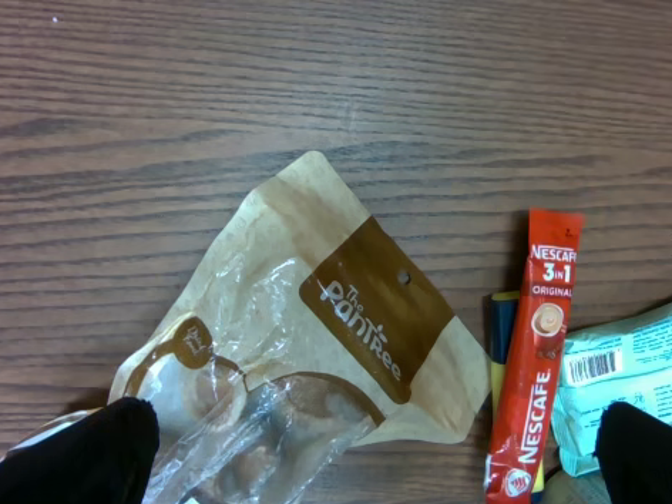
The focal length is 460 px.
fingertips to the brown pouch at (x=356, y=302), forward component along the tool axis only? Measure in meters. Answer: 0.107
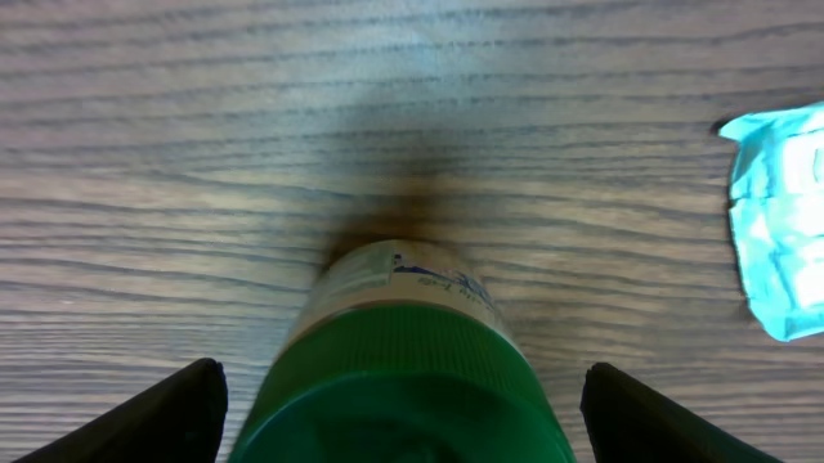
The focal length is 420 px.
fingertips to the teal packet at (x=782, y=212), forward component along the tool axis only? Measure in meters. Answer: 0.054
